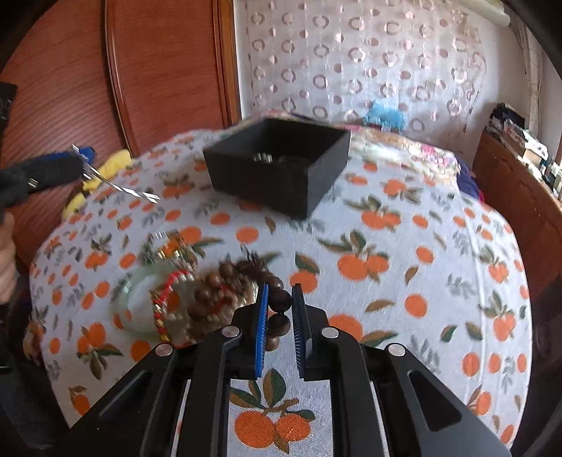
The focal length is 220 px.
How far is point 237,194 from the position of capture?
23.4 cm

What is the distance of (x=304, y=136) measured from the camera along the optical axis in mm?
267

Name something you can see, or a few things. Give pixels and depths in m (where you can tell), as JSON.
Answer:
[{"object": "dark wooden bead bracelet", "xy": [281, 302]}, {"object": "wooden wardrobe", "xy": [158, 70], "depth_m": 0.657}]

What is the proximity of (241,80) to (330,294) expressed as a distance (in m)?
2.417

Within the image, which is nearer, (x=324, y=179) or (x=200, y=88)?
(x=324, y=179)

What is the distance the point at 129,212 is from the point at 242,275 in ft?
0.661

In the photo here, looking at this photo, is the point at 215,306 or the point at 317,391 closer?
the point at 317,391

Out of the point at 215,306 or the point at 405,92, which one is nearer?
the point at 215,306

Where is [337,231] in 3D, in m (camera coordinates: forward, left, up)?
(0.197, -0.053, 0.006)

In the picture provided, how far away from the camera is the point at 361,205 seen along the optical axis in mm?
221

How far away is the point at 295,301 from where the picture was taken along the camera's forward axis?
10.1 cm

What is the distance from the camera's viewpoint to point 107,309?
0.144m

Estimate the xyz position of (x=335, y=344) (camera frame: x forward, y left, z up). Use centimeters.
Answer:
(7.0, -2.0, -3.9)

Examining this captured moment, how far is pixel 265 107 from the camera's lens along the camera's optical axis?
1972 mm

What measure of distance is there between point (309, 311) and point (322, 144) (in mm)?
229

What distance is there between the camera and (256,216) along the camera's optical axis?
0.216 m

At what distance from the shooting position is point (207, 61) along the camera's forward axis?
88.2 cm

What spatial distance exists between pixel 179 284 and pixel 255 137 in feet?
0.704
